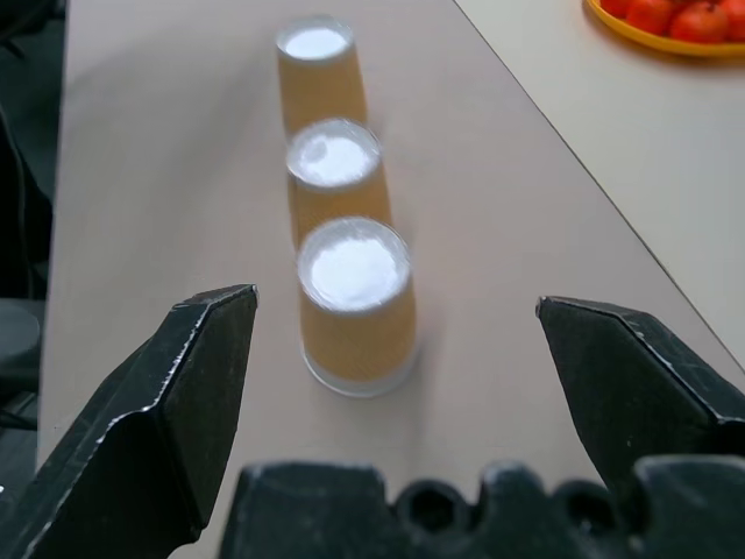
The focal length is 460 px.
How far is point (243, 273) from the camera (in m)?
0.306
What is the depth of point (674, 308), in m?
0.285
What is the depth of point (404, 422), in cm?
25.1
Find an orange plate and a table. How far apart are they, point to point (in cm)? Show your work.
Orange plate: pixel (673, 46), depth ≈ 39.5 cm
Table: pixel (175, 140), depth ≈ 38.3 cm
Difference in the image plane ≈ 43.1 cm
Depth difference = 39.5 - 38.3 = 1.2 cm
Total distance = sqrt(difference in the image plane^2 + depth difference^2) = sqrt(43.1^2 + 1.2^2) = 43.1 cm
